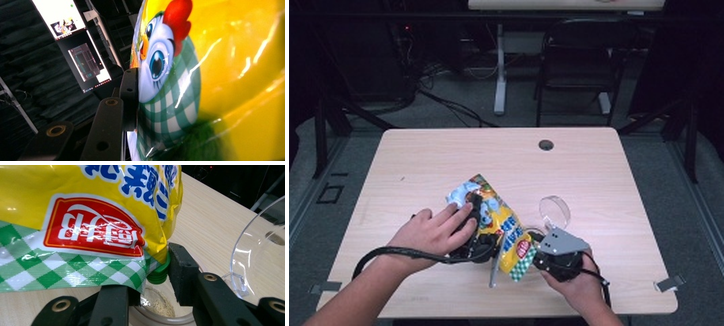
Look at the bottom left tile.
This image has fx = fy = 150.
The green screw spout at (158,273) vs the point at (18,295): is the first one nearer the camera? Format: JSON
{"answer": true}

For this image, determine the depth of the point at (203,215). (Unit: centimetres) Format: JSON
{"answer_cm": 37.1}

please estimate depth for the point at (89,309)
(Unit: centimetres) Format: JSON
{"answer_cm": 6.4}

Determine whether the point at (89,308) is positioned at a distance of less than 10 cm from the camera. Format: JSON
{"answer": true}

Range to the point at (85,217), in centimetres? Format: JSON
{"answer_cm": 6.2}

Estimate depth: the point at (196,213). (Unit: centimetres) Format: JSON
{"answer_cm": 36.9}

